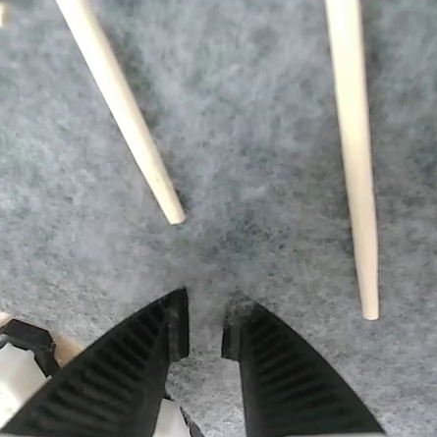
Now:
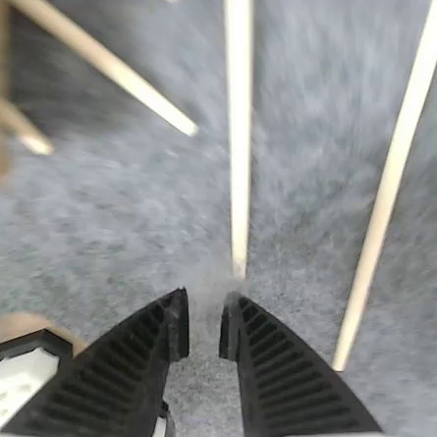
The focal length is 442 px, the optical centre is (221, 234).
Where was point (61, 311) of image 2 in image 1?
[12, 300]
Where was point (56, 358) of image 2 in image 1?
[30, 353]
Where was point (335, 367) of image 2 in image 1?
[369, 318]
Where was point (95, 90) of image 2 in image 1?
out of view
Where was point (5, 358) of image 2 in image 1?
out of view
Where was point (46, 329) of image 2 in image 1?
[15, 320]
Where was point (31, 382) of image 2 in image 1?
out of view
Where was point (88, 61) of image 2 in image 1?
out of view
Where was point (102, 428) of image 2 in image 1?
on the gripper
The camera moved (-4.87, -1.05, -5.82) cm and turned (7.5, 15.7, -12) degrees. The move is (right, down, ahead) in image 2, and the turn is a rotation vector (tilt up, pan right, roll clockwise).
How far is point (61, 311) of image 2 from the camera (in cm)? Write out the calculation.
Match in image 1: (12, 300)
Lens distortion: small
With the camera's turn undone = (12, 300) rotated by (-7.5, -15.7, 12) degrees = (-190, 310)
Disparity in x = -190 - 61 = -251 px
Pixels from centre = -190 - 221 = -411 px
Depth = (focal length × move right - pixels from centre × move ahead) / disparity = (442 × (-4.87) - (-411) × (-5.82)) / (-251) = (-2152.54 - 2392.02) / (-251) = -4544.56 / (-251) = 18.1 cm
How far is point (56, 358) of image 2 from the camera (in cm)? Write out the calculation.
Match in image 1: (30, 353)
Lens distortion: small
With the camera's turn undone = (30, 353) rotated by (-7.5, -15.7, 12) degrees = (-186, 380)
Disparity in x = -186 - 56 = -242 px
Pixels from centre = -186 - 221 = -407 px
Depth = (focal length × move right - pixels from centre × move ahead) / disparity = (442 × (-4.87) - (-407) × (-5.82)) / (-242) = (-2152.54 - 2368.74) / (-242) = -4521.28 / (-242) = 18.7 cm
